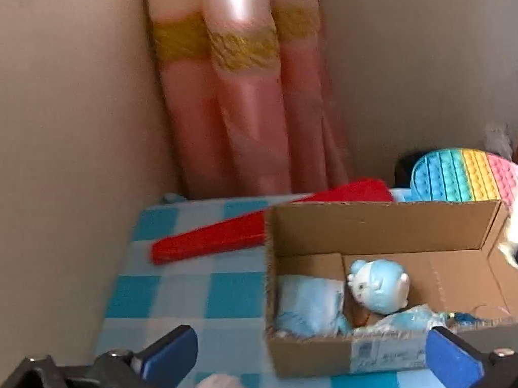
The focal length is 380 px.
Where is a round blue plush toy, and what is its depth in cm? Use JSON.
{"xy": [379, 283], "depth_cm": 30.0}
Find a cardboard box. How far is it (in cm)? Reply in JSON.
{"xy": [444, 244], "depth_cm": 36.7}
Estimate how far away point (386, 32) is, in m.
0.913
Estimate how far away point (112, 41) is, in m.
0.343
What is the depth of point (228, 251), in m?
0.397
